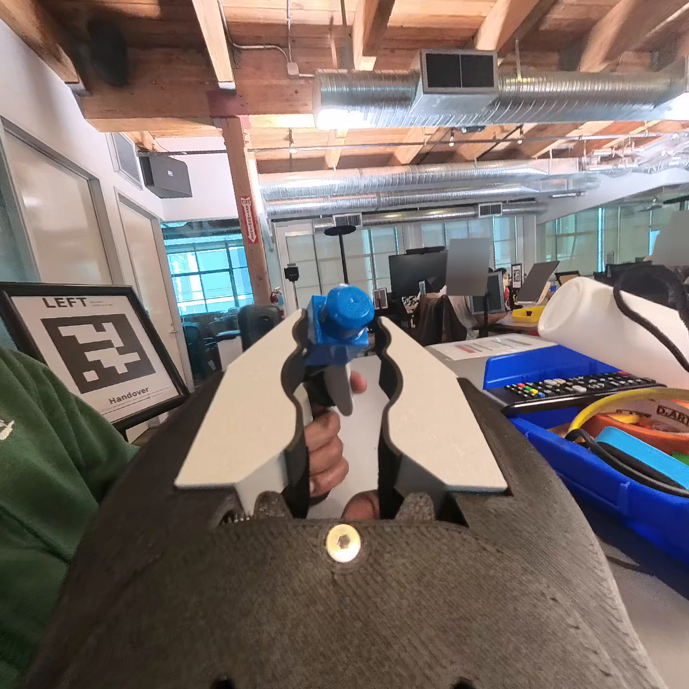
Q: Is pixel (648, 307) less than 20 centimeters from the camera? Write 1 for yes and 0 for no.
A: 0
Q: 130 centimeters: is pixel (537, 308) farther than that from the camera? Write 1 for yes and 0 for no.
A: 1
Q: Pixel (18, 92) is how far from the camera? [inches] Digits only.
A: 75.3
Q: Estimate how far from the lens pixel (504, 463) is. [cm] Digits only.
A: 6.9
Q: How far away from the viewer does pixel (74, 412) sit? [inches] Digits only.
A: 11.1
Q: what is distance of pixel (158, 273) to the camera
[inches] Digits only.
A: 147.4
